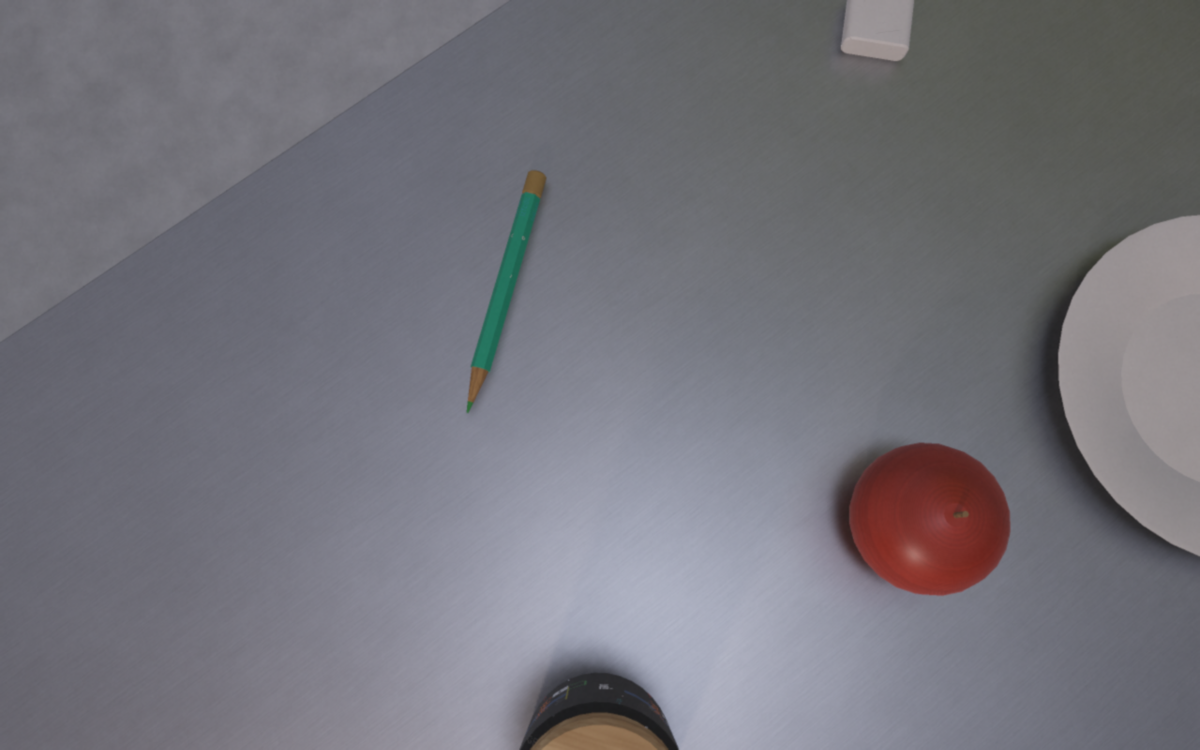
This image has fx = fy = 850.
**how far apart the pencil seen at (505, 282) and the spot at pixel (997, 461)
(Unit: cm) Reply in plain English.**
Straight-line distance, the pencil seen at (505, 282) to the spot at pixel (997, 461): 27.4 centimetres.

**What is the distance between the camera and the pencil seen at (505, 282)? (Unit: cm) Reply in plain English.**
The range from the camera to the pencil seen at (505, 282) is 45.4 centimetres.

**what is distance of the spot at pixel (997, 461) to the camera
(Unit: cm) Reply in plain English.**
The camera is separated from the spot at pixel (997, 461) by 44.6 centimetres.

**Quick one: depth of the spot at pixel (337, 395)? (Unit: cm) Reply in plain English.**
Seen from the camera, the spot at pixel (337, 395) lies at a depth of 45.1 centimetres.

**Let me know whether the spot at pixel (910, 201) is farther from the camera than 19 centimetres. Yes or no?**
yes

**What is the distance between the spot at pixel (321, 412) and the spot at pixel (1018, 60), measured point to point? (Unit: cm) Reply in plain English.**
The spot at pixel (321, 412) and the spot at pixel (1018, 60) sit about 44.0 centimetres from each other.

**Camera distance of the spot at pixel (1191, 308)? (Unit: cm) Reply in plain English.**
Judging by eye, the spot at pixel (1191, 308) is 45.9 centimetres from the camera.

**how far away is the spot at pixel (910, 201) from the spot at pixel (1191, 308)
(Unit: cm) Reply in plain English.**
The vector from the spot at pixel (1191, 308) to the spot at pixel (910, 201) has a length of 15.8 centimetres.

